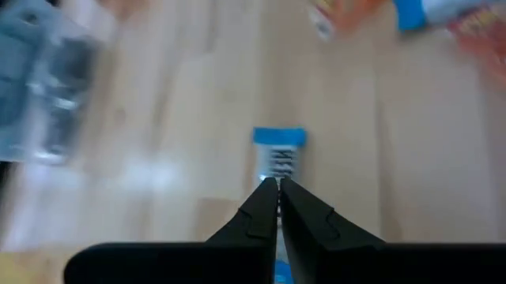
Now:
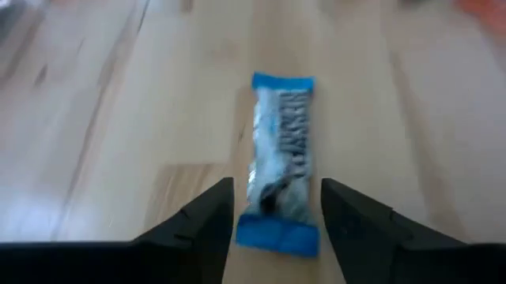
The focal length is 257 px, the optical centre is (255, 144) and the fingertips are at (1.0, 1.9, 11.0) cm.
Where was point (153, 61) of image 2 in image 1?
[187, 104]
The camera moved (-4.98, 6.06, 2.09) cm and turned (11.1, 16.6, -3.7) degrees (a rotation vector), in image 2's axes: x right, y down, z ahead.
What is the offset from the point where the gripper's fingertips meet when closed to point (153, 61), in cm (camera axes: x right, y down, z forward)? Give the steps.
Match in image 1: (187, 104)
Lens distortion: small
Without the rotation = (187, 104) rotated by (-11.1, -16.6, 3.7) degrees = (101, 145)
Parallax in y = 145 - 61 = 84 px
Pixels from centre = 145 - 144 = 1 px
Depth = (focal length × move down - pixels from centre × move ahead) / parallax = (257 × 6.06 - 1 × 2.09) / 84 = (1557.42 - 2.09) / 84 = 1555.33 / 84 = 18.5 cm
Right of the camera = (x - centre x) × depth / focal length = (153 - 255) × 18.5 / 257 = -7.3 cm
Down from the camera = (y - centre y) × depth / focal length = (61 - 144) × 18.5 / 257 = -6.0 cm
From the fingertips = (right, down, depth) - fingertips = (-7.3, -6.0, 18.5) - (1.0, 1.9, 11.0) = (-8.3, -7.9, 7.5) cm
Between the fingers? no
